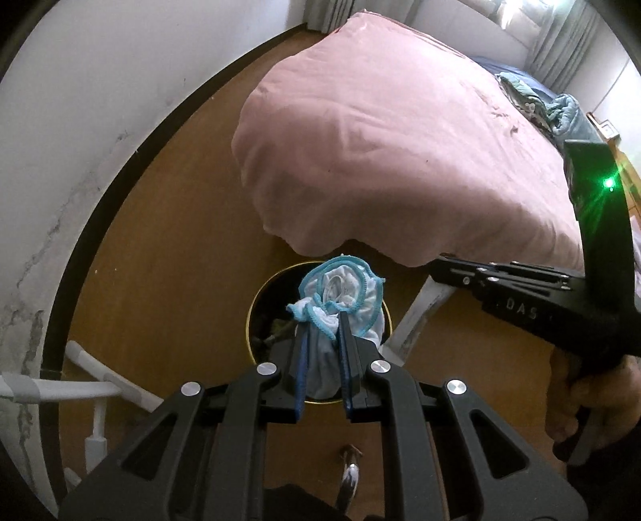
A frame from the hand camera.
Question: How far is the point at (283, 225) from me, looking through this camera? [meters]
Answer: Around 0.470 m.

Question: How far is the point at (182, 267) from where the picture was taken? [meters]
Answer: Around 0.598 m.

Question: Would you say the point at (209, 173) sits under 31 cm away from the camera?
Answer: Nope.

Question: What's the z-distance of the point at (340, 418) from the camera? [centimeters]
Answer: Around 52.7 cm.

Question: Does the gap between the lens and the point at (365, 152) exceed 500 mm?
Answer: Nope.

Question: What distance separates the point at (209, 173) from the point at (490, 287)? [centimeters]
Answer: Around 84.7 cm.

